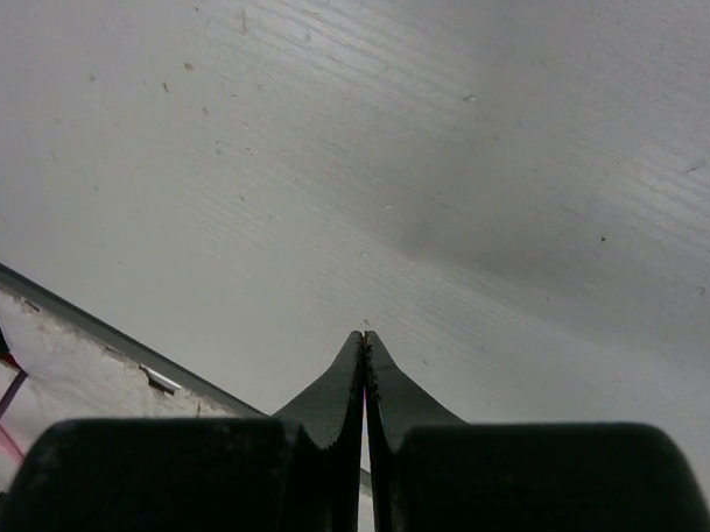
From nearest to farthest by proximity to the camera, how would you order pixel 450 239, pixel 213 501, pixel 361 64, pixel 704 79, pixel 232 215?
pixel 213 501 → pixel 704 79 → pixel 361 64 → pixel 450 239 → pixel 232 215

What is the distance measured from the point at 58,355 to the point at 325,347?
21.7cm

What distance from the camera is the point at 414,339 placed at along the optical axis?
19.7 centimetres

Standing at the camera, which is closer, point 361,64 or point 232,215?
point 361,64

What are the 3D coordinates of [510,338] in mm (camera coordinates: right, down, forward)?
(61, 28, 177)

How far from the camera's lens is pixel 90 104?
19.4cm

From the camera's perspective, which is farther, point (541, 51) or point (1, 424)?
point (1, 424)

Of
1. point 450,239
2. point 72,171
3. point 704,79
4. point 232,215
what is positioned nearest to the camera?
point 704,79

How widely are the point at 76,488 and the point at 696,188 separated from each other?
15.3 cm

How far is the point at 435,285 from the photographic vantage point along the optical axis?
0.177 metres

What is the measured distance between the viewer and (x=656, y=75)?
11.5 cm

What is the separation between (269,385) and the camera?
260 millimetres

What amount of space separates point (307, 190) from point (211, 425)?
14.8 cm

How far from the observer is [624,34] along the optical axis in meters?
0.113

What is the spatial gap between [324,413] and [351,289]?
0.114 meters

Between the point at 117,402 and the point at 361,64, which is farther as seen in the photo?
the point at 117,402

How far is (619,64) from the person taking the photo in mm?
116

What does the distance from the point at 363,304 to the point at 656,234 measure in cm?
11.1

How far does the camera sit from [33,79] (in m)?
0.199

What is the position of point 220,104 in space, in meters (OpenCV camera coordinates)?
(-0.049, -0.059, 0.170)

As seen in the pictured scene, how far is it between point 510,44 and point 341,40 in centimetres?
5.0

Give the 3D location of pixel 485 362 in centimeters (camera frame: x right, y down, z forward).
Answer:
(5.5, 4.0, 18.9)

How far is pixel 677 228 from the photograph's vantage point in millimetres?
132
